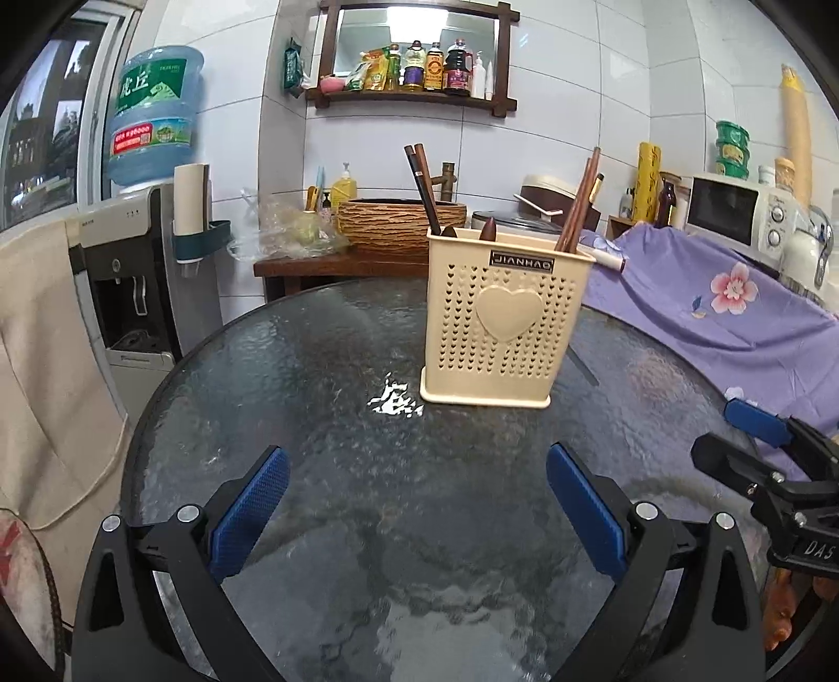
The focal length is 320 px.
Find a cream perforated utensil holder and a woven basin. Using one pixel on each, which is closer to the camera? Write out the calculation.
Cream perforated utensil holder: at (503, 320), depth ≈ 26.0 cm
Woven basin: at (401, 223), depth ≈ 76.3 cm
Compare the depths: 26.0 < 76.3
Closer to the camera: cream perforated utensil holder
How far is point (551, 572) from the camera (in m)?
0.157
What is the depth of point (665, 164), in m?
0.879
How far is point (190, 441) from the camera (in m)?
0.228
